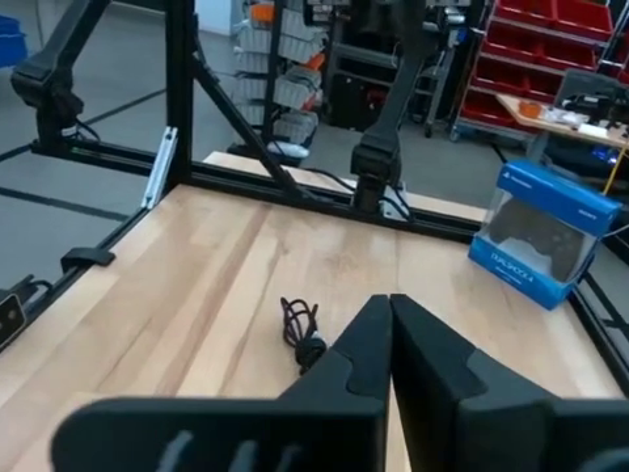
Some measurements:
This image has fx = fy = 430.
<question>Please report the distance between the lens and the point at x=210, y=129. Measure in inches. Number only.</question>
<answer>128.1</answer>
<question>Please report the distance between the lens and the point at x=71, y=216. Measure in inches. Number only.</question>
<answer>84.1</answer>
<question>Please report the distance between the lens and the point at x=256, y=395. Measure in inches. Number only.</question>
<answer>17.4</answer>
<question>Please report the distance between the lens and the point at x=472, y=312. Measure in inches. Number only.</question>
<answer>24.3</answer>
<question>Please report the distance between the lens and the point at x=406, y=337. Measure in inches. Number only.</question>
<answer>3.1</answer>
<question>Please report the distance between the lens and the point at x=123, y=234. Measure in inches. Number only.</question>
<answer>25.7</answer>
